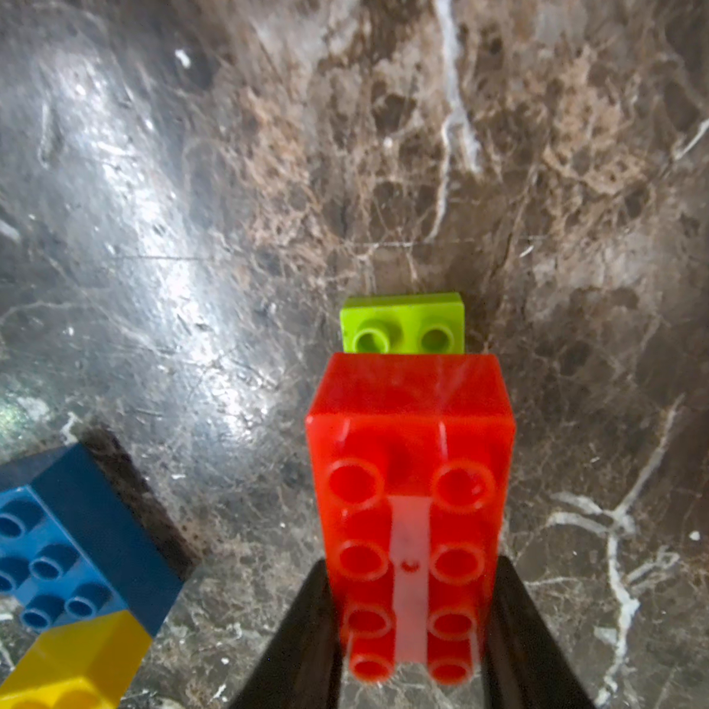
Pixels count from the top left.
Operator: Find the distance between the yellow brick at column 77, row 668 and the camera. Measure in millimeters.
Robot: 113 mm.
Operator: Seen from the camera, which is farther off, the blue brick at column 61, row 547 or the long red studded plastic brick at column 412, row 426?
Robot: The blue brick.
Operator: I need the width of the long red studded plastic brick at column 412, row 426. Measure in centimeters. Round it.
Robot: 3 cm.
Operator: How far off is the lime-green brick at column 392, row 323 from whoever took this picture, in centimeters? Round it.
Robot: 10 cm.
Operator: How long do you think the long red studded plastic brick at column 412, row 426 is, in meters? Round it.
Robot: 0.06 m.
